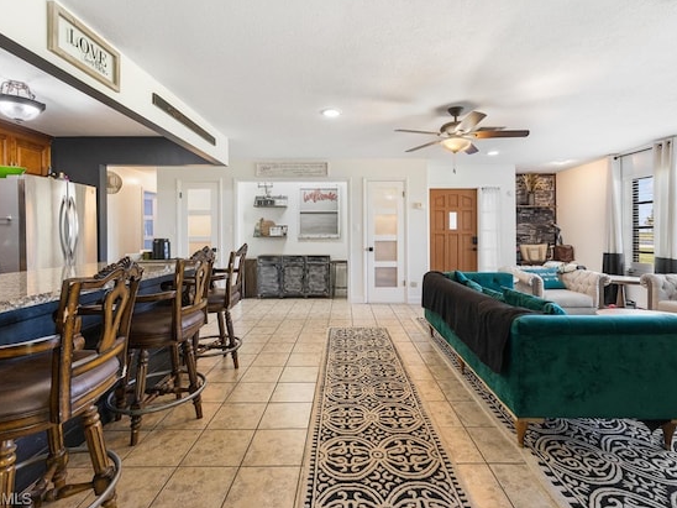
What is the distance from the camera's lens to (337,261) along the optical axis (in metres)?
7.01

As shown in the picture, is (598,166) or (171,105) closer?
(171,105)

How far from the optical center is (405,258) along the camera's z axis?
20.2ft

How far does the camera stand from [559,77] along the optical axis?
2904 millimetres

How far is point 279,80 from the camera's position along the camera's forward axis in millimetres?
2992

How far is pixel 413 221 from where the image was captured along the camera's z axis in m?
6.12

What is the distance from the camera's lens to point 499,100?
134 inches

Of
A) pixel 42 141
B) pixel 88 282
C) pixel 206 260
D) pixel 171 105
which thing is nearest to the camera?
pixel 88 282

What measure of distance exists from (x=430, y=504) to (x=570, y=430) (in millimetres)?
1132

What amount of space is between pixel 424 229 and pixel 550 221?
3.46 m

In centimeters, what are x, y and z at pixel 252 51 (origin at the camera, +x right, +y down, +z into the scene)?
(-61, -144, 250)

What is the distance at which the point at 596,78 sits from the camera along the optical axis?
2939 millimetres

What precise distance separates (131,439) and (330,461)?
113 centimetres

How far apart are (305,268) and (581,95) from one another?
4775mm

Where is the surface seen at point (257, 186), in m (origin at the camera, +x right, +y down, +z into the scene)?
(-1.64, -1.38, 7.16)

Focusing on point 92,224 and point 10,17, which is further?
point 92,224

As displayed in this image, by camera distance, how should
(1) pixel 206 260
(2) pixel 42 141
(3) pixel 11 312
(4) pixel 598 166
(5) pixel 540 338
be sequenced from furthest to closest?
(4) pixel 598 166 → (2) pixel 42 141 → (1) pixel 206 260 → (5) pixel 540 338 → (3) pixel 11 312

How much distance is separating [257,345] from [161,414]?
151 centimetres

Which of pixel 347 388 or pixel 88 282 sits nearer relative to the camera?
pixel 88 282

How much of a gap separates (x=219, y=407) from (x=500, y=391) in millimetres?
1816

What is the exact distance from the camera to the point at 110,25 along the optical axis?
2180 millimetres

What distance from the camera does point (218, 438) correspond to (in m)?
2.05

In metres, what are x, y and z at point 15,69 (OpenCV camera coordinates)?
(-2.48, -1.41, 2.72)
